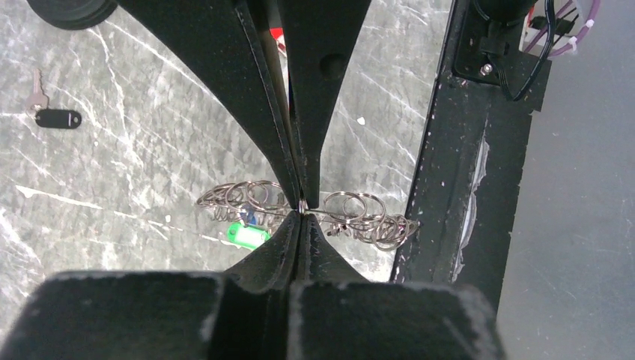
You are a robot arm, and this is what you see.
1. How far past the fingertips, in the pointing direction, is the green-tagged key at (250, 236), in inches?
3.8 inches forward.
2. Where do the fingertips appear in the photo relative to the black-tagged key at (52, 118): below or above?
The fingertips appear below the black-tagged key at (52, 118) in the photo.
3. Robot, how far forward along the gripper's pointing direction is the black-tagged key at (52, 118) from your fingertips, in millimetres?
About 204 millimetres.
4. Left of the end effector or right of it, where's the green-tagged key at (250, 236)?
The green-tagged key at (250, 236)? left.
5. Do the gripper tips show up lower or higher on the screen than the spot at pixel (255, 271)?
The gripper tips are higher in the shot.
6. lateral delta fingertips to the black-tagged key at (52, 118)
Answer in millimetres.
Best guess: 299 millimetres to the left.
